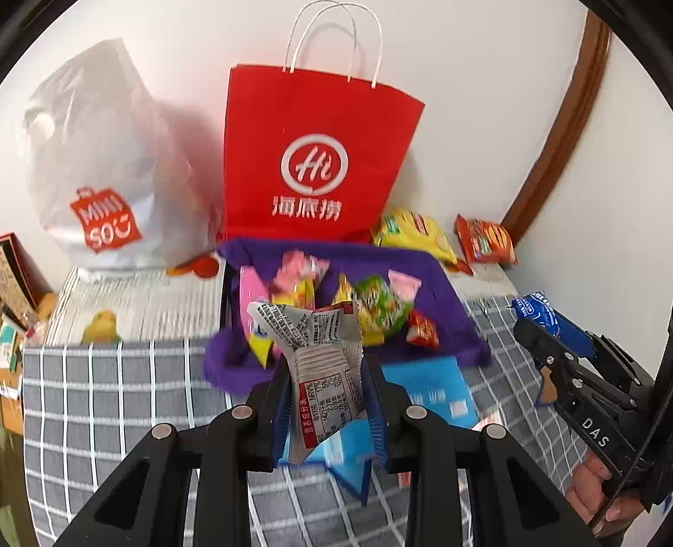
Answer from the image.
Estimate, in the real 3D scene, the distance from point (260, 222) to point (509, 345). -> 45.1 centimeters.
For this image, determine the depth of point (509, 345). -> 38.8 centimeters.
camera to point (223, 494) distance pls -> 4.0 centimeters.
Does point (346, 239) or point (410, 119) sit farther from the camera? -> Point (346, 239).
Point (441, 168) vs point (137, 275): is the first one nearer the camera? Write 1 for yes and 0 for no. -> 0
